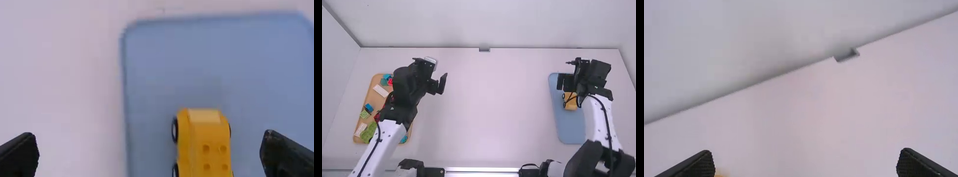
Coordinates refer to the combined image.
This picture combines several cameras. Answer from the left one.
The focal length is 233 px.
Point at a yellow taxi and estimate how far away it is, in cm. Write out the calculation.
Position in the image: (201, 154)
Edges: (177, 153), (230, 153)
Apparent span = 230 - 177 = 53 px
Real span ≈ 4.7 cm
Distance from the camera = focal length × real span / apparent span = 233 × 4.7 / 53 = 20.7 cm
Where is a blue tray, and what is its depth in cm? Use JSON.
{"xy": [158, 75], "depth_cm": 28.0}
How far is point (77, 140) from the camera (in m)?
0.26
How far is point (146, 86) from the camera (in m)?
0.28
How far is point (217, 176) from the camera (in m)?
0.19
